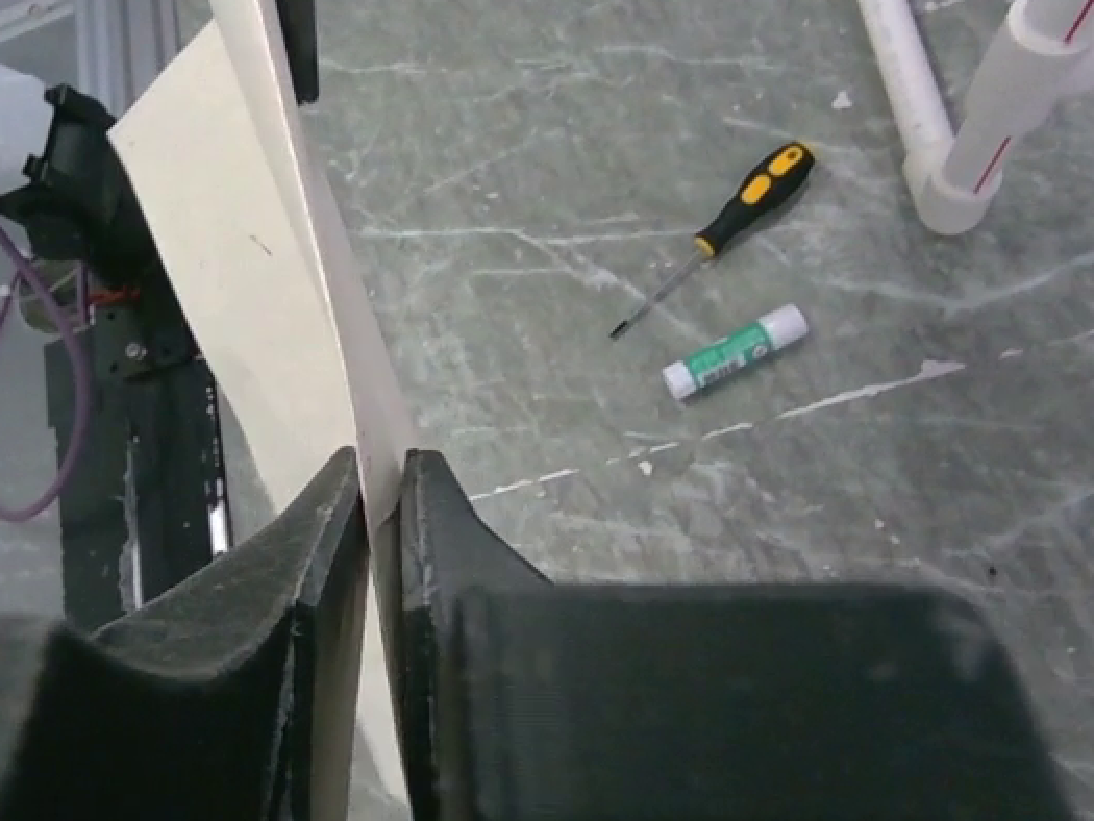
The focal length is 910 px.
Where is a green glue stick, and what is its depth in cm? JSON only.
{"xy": [778, 330], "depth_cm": 50.0}
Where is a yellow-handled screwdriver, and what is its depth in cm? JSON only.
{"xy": [772, 184], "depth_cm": 52.3}
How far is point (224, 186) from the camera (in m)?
0.208
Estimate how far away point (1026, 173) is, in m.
0.509
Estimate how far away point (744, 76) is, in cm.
57.8
